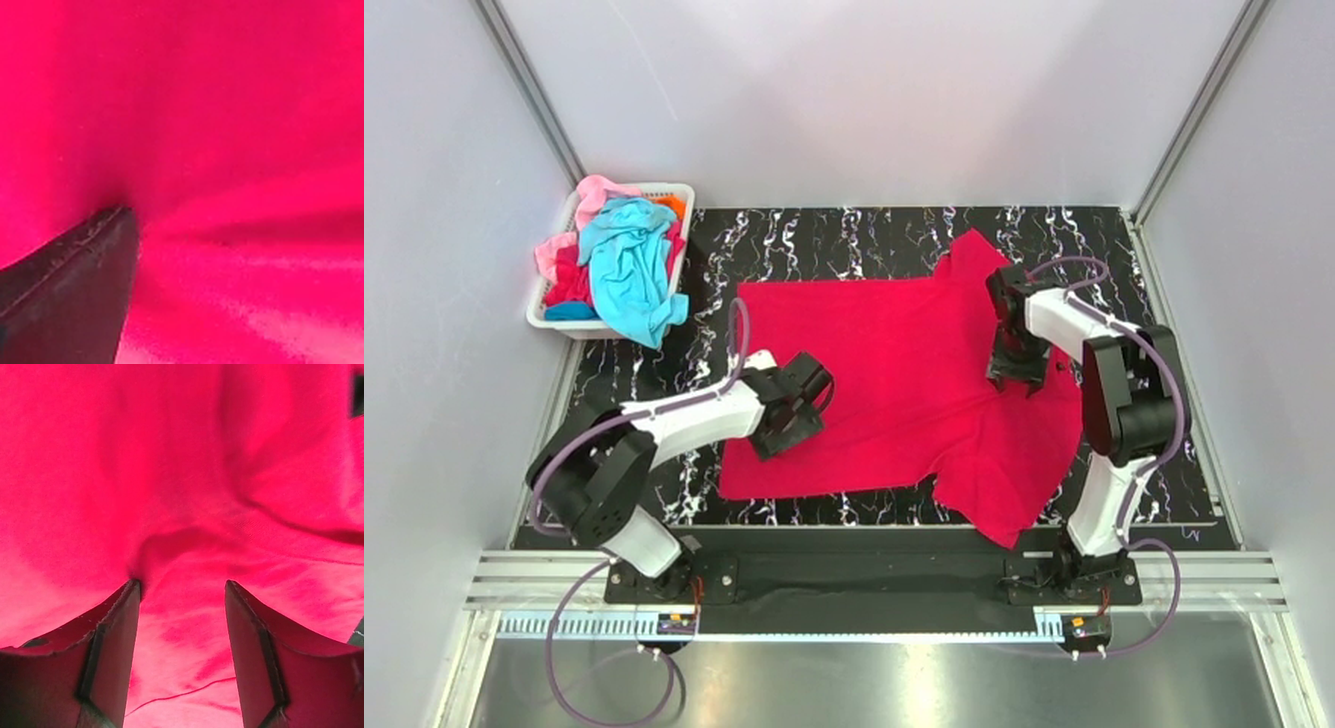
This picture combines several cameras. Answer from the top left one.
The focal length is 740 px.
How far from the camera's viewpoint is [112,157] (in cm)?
14.5

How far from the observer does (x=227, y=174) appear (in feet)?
0.468

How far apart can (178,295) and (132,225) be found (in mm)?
18

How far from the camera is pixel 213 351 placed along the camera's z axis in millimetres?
163

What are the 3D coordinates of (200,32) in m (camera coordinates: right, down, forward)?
(0.004, -0.027, 0.132)

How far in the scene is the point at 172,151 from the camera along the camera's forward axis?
143 millimetres

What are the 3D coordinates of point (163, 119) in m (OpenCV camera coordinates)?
(-0.003, -0.012, 0.140)

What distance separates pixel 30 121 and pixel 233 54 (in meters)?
0.040

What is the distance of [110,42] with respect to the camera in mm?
135

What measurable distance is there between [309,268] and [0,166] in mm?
64

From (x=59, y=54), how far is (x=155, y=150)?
0.025 m

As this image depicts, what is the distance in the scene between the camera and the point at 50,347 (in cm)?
11.0

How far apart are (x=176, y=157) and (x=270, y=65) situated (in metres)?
0.026

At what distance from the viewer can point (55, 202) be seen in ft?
0.496

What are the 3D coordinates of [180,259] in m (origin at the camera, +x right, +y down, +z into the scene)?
(0.000, 0.015, 0.149)

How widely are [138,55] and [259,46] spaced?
0.022 meters

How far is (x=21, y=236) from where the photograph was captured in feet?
0.509

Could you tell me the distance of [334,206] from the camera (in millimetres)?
143
